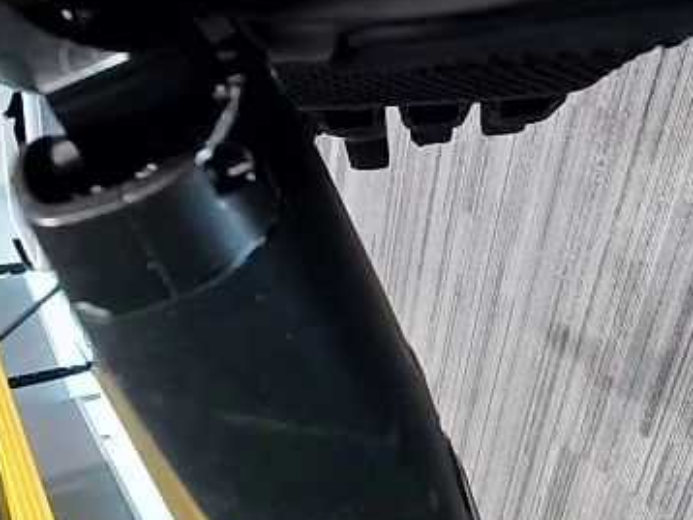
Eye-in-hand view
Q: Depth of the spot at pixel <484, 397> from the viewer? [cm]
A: 92.1
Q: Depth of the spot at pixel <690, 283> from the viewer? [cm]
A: 64.7
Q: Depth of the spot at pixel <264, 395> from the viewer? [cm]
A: 9.1
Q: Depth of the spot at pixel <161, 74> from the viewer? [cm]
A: 7.1
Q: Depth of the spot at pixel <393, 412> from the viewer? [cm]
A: 10.2
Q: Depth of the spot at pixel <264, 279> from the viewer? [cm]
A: 8.3
